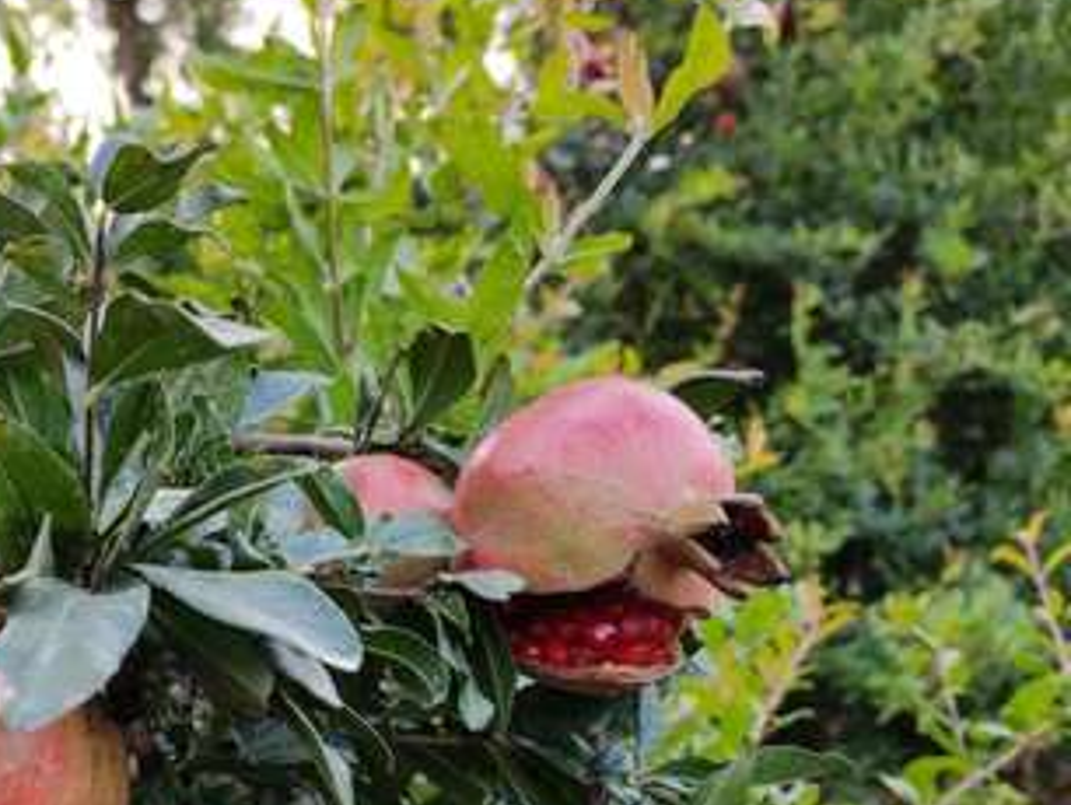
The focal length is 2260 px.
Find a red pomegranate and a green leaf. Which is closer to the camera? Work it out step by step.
Red pomegranate: pixel (610, 530), depth ≈ 53.1 cm
Green leaf: pixel (267, 610), depth ≈ 47.2 cm
Comparison: 47.2 < 53.1
Closer: green leaf
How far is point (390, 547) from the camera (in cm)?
53.3
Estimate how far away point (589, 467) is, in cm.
53.0
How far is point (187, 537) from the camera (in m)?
0.505
